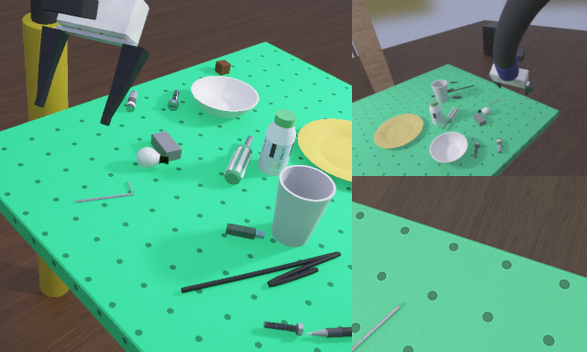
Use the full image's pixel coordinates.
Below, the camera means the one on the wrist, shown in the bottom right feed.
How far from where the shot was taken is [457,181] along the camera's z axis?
1.283 m

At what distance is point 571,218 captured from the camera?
1.218 m

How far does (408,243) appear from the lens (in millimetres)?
250

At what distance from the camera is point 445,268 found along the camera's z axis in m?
0.242

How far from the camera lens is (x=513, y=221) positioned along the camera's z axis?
1210 mm

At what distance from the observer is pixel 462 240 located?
25.2cm

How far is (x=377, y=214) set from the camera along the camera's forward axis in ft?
0.856
